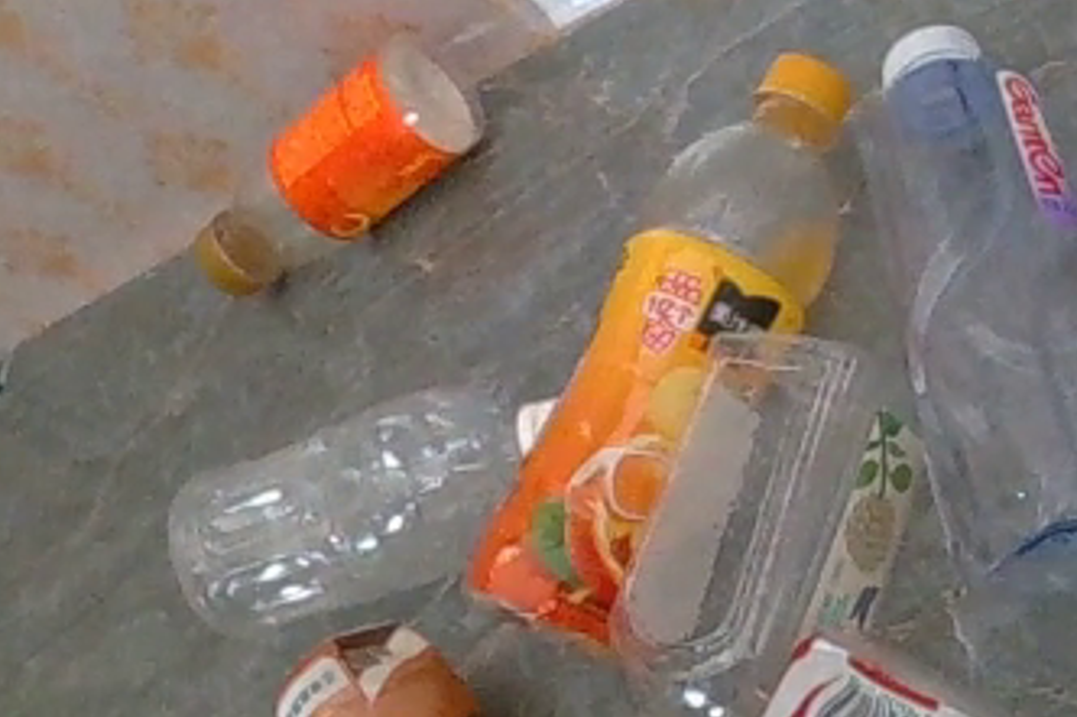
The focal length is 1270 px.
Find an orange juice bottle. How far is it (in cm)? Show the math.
Pixel: (728, 254)
Edge pixels: (546, 621), (823, 67)
Apparent span = √((823 - 546)² + (621 - 67)²) = 619 px
Real span ≈ 19.9 cm
Distance from the camera = focal length × real span / apparent span = 1270 × 19.9 / 619 = 40.8 cm
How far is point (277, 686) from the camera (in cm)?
50.5
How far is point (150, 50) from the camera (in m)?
0.615
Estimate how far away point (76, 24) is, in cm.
60.2
